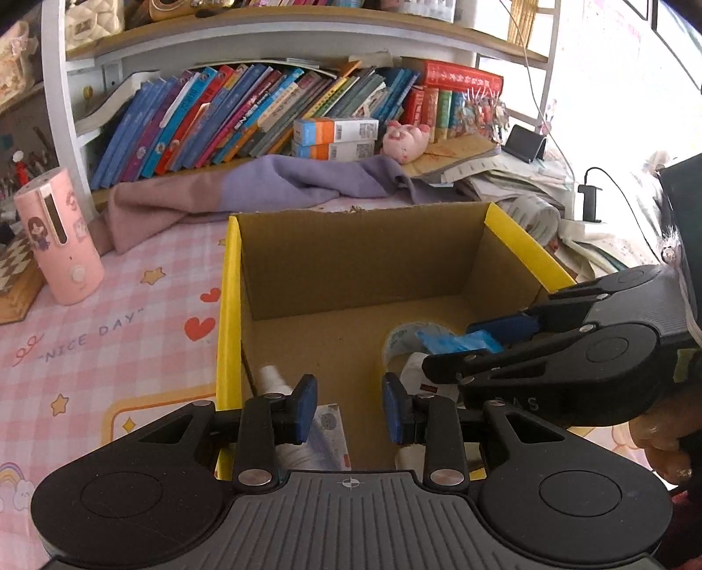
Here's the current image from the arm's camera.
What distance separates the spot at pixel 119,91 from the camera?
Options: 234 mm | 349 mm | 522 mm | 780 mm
349 mm

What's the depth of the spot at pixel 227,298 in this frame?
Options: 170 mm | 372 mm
170 mm

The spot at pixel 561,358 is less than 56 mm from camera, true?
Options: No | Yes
No

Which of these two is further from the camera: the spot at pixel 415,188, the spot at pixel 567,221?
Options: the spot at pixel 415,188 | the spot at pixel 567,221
the spot at pixel 415,188

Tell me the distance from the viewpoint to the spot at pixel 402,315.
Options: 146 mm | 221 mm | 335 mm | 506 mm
335 mm

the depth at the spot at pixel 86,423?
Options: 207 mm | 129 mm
207 mm

